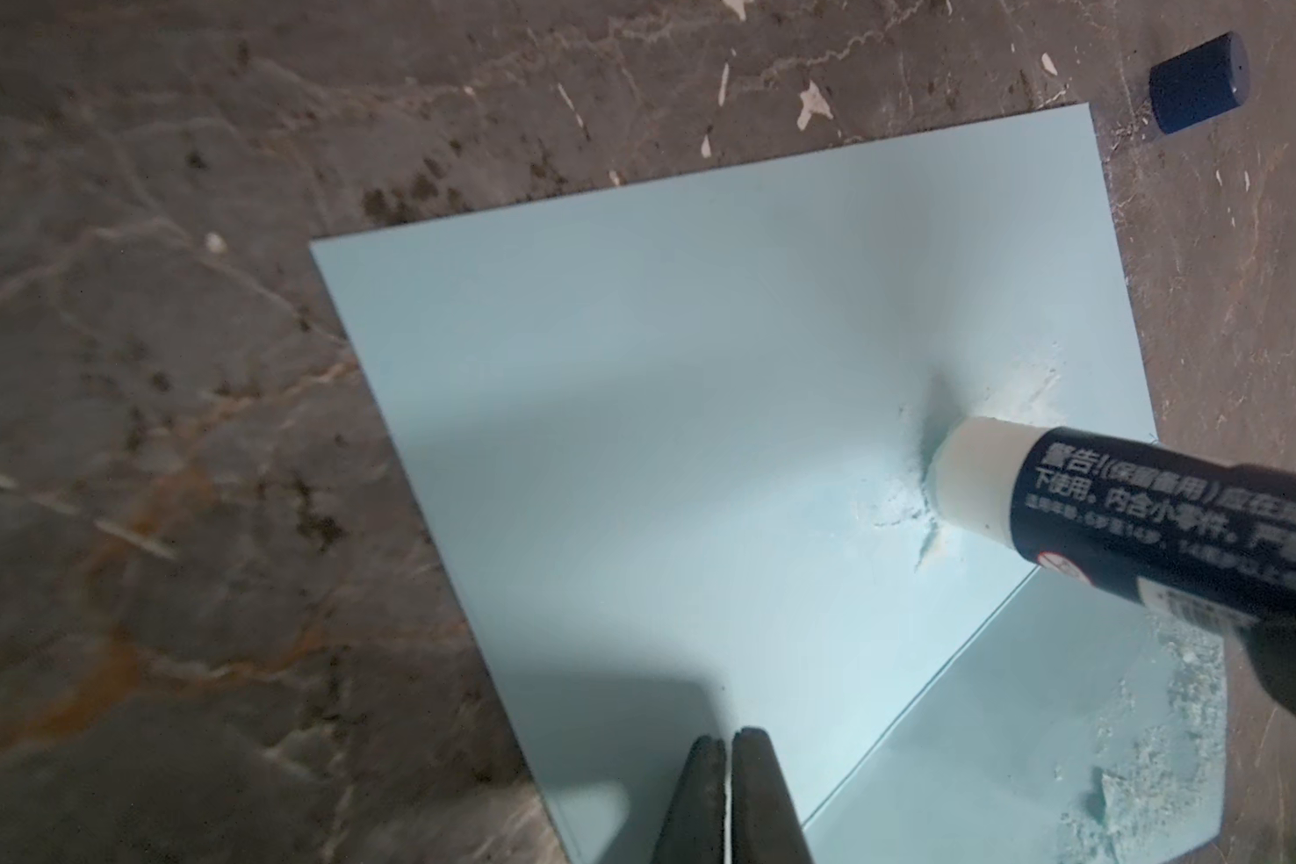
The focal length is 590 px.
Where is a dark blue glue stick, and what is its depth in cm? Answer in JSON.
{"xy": [1219, 544], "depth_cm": 8.3}
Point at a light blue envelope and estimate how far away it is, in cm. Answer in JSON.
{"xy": [674, 372], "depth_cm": 9.8}
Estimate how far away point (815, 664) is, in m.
0.11
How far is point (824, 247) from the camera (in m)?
0.12
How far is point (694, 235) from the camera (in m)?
0.10
